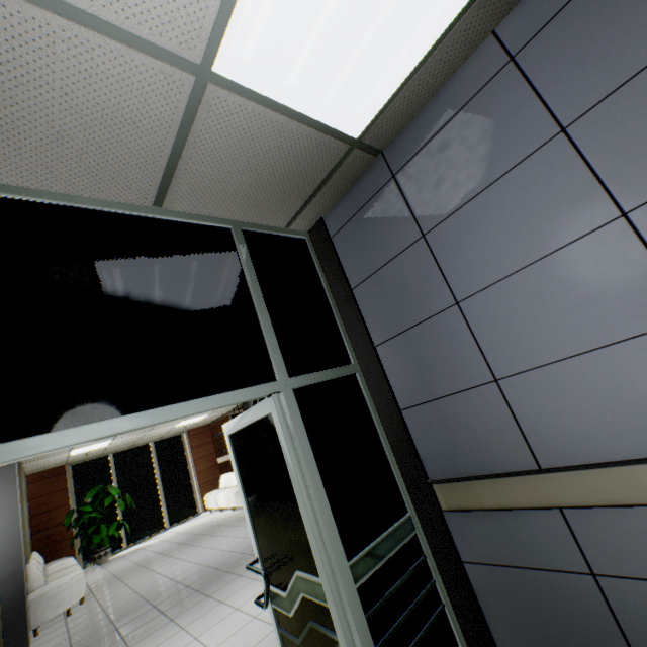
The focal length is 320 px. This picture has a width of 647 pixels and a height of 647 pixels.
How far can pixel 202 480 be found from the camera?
13.3 meters

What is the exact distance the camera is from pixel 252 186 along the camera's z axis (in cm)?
214

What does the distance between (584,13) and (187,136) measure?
1.92 metres

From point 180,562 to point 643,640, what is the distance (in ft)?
26.2

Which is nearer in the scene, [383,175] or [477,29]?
[477,29]

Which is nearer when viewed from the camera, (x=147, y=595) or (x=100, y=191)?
(x=100, y=191)

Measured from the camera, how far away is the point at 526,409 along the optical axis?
67.2 inches

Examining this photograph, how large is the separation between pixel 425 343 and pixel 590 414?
2.93 feet

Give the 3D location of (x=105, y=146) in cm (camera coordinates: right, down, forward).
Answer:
(-106, -86, 157)

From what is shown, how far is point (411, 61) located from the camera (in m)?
1.70

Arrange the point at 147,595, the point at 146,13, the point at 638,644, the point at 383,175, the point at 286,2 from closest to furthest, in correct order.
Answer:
the point at 146,13
the point at 286,2
the point at 638,644
the point at 383,175
the point at 147,595

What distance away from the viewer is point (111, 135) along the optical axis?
5.03ft

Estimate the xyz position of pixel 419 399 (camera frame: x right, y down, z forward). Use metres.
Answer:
(0.64, 0.51, 2.18)

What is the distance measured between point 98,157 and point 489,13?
81.5 inches

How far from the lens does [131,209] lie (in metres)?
1.92

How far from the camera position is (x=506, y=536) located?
71.8 inches

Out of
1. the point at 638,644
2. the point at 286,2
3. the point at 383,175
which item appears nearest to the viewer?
the point at 286,2

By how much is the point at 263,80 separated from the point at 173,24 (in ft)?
1.37

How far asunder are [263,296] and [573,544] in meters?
2.20

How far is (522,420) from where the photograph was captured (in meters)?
1.73

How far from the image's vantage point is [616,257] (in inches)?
55.4

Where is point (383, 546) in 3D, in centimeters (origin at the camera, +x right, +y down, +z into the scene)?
(37, 137, 199)

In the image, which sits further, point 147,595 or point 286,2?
point 147,595
